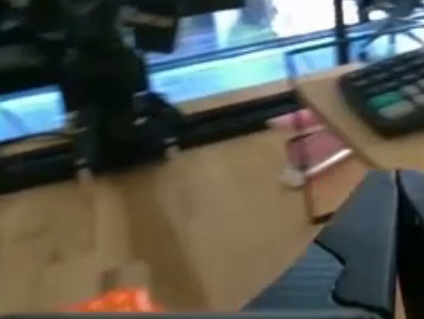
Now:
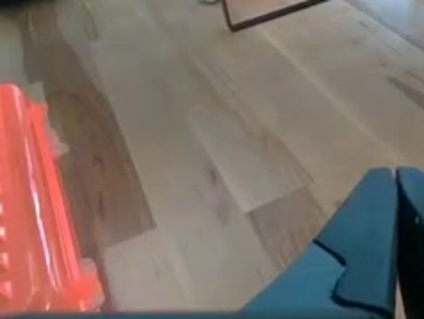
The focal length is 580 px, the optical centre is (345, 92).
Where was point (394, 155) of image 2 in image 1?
out of view
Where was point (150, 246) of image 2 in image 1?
out of view
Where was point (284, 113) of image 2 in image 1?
out of view
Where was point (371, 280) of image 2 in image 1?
on the gripper
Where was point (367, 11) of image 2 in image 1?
out of view
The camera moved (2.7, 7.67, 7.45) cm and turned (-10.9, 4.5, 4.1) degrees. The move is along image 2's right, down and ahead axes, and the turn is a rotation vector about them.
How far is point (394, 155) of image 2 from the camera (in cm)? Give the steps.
In image 1: out of view, so can't triangulate
Depth ≈ 34.8 cm
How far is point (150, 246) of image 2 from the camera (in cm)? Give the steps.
In image 1: out of view, so can't triangulate
Depth ≈ 30.4 cm
